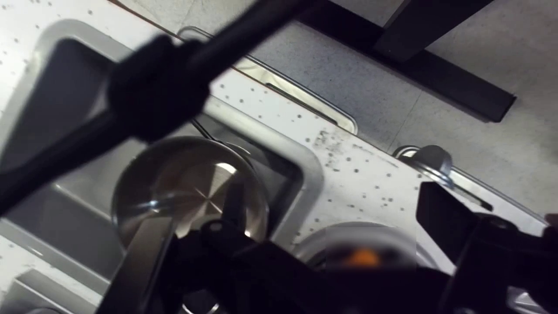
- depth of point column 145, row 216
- 28.2 cm
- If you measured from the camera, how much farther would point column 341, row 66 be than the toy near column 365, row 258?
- 57.2 cm
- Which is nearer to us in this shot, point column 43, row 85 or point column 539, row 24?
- point column 43, row 85
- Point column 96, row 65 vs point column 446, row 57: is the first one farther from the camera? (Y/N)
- N
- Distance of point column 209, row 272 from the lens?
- 11.5 cm
